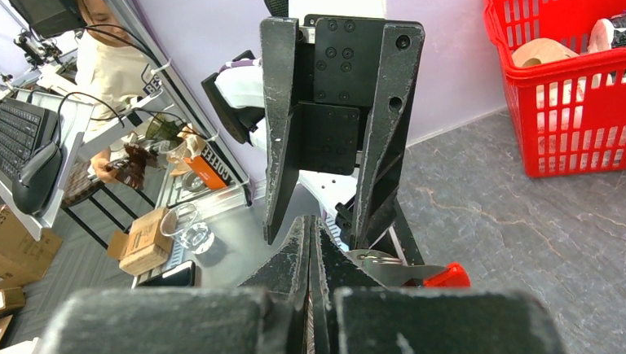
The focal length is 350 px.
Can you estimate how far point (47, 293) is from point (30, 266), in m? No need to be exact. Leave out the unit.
0.28
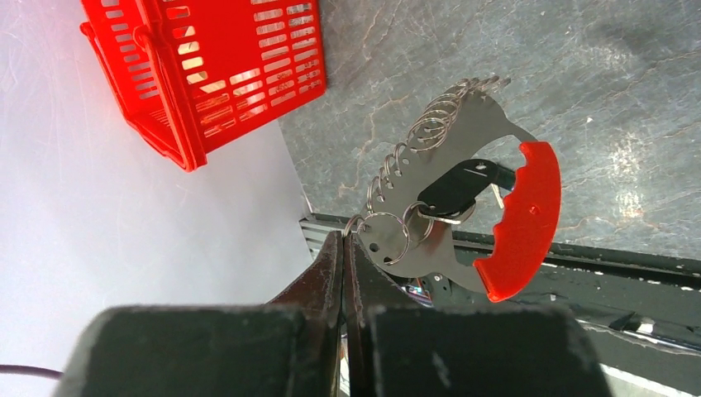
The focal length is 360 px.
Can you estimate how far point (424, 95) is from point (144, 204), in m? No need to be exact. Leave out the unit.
0.52
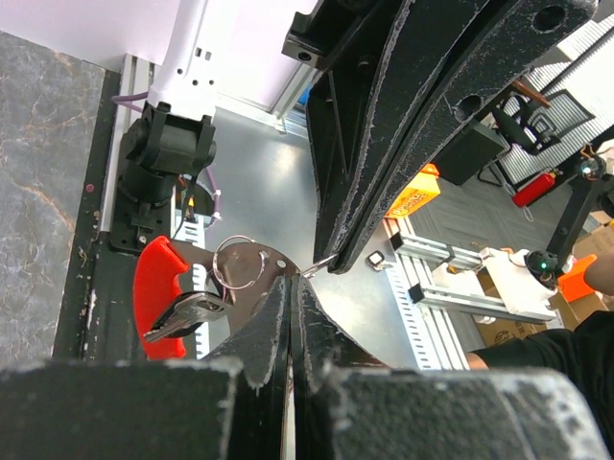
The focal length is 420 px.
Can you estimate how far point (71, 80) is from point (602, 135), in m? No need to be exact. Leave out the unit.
4.15
